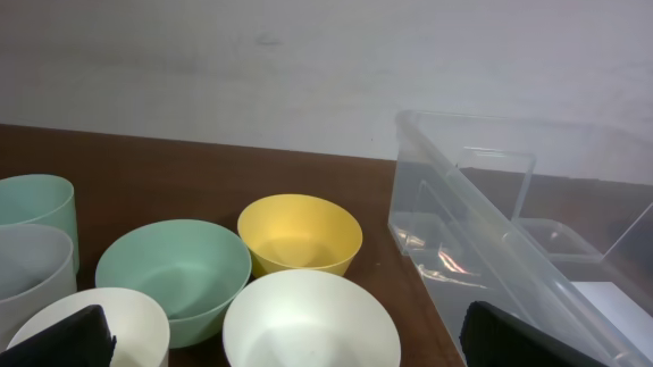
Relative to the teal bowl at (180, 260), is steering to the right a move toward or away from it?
Away from.
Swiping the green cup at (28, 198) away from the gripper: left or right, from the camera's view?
Left.
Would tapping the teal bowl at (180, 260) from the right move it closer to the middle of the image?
No.
